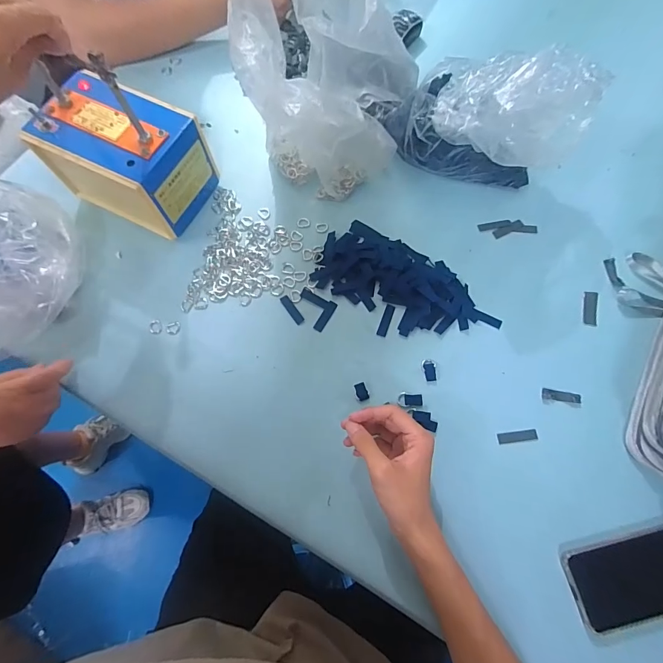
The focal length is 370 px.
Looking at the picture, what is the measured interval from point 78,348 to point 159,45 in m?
0.57

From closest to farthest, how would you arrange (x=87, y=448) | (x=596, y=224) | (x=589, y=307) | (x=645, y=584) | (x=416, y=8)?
(x=645, y=584) < (x=589, y=307) < (x=596, y=224) < (x=416, y=8) < (x=87, y=448)

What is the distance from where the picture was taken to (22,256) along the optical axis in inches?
18.12

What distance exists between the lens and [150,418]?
0.47m

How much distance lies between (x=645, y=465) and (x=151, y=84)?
0.91 m

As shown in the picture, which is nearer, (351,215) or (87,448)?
(351,215)

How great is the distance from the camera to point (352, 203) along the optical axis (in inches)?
22.38

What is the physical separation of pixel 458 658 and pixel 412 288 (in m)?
0.41

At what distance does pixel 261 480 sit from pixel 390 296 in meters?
0.29

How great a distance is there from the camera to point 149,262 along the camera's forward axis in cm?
54.5

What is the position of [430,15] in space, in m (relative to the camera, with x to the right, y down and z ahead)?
(0.186, -0.587, 0.711)

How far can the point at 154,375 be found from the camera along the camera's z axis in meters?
0.49

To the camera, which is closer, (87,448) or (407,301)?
(407,301)

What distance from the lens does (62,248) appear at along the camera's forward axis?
0.48 meters

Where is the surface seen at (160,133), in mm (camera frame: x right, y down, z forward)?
(-206, -239, 467)

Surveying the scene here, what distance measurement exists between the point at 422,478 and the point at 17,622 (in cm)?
129.9

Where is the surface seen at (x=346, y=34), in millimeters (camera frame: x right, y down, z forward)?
(17, -306, 397)

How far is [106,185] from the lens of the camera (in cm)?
54.0

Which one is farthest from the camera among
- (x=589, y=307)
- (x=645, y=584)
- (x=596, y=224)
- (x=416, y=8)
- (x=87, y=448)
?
(x=87, y=448)

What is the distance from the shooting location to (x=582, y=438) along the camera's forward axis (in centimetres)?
44.6

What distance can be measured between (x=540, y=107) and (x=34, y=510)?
1090 mm

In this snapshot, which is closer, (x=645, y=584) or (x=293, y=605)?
(x=645, y=584)

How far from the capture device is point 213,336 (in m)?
0.51
